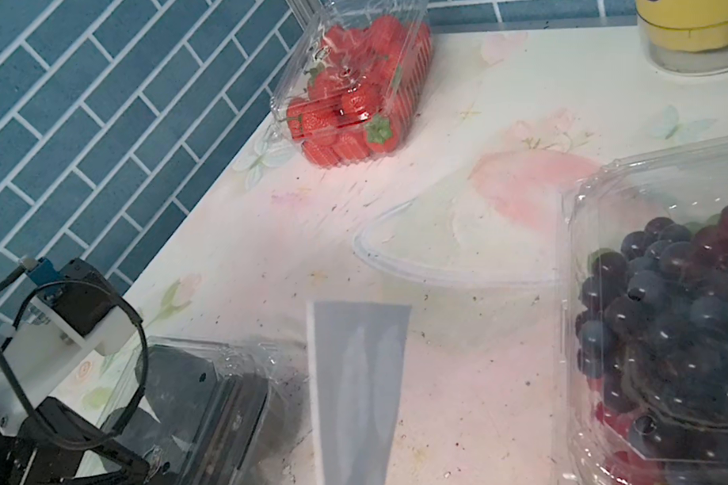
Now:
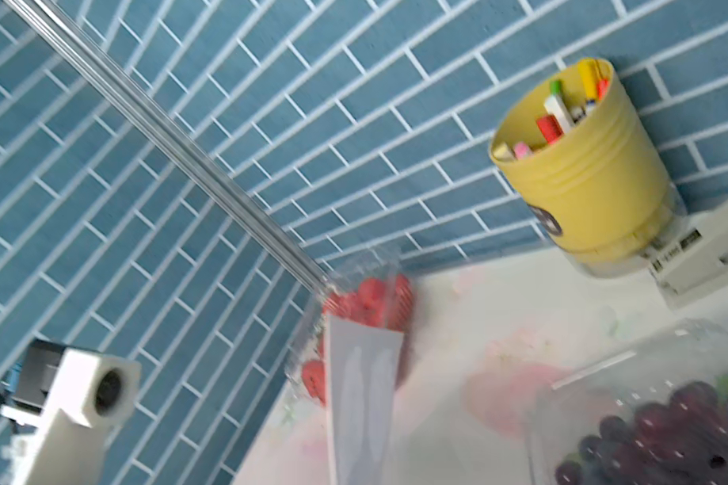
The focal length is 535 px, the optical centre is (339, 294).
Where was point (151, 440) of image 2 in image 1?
[96, 149]
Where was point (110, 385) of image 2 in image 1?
moved
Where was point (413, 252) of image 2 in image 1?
[439, 2]
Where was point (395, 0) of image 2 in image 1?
out of view
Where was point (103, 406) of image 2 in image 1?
moved
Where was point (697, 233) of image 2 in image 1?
out of view
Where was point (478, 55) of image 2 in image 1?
out of view
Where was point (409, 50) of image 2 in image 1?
out of view
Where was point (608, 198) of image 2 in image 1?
out of view
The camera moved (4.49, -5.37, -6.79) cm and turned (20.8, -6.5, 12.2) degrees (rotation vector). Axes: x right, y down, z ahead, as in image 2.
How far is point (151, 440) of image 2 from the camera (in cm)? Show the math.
Same point in image 1: (96, 149)
Lens distortion: small, but non-square pixels can throw off triangulation
Depth by eye ≈ 79.9 cm
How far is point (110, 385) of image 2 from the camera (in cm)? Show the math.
Same point in image 1: it moved, so can't triangulate
Depth by eye ≈ 23.7 cm
